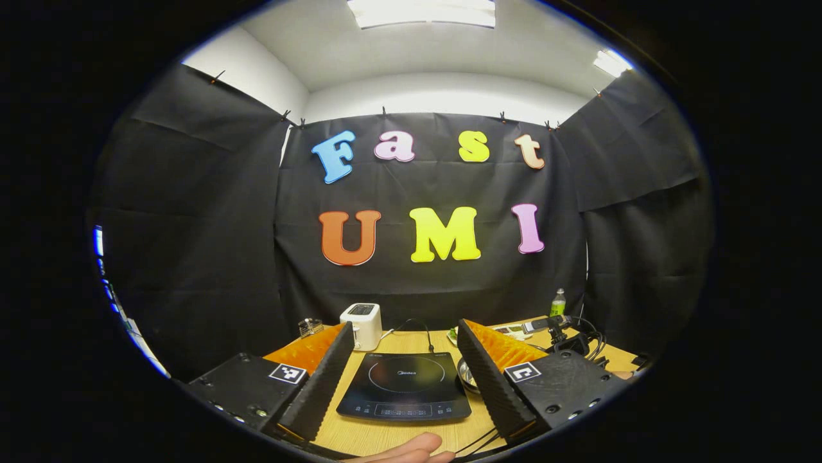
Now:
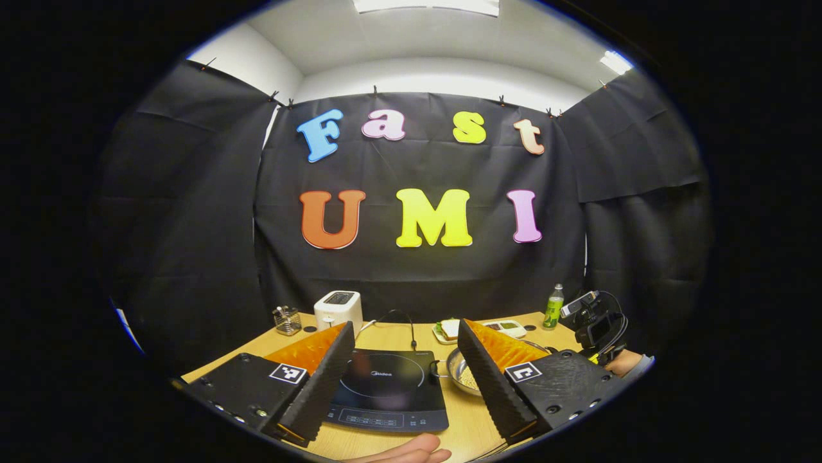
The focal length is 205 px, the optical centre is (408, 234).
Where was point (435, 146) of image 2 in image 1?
[443, 166]
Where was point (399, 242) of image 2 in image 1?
[414, 257]
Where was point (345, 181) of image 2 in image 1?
[361, 202]
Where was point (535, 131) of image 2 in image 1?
[535, 146]
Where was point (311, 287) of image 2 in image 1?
[332, 301]
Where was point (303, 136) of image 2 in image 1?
[318, 157]
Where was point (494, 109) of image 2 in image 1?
[496, 126]
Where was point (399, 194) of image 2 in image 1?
[412, 213]
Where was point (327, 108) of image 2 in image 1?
[339, 130]
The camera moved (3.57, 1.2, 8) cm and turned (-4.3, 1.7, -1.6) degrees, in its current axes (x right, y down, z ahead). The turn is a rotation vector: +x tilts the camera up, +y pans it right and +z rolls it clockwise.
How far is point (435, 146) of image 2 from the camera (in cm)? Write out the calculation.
In image 1: (443, 166)
Lens distortion: too large to triangulate
Depth by eye ~ 93.3 cm
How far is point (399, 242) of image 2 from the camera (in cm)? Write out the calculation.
In image 1: (414, 257)
Lens distortion: small
With the camera's turn undone = (414, 257) rotated by (4.3, -1.7, 1.6) degrees = (407, 242)
Parallax in x = 407 - 399 = 8 px, too small to triangulate
Depth by eye ~ 89.3 cm
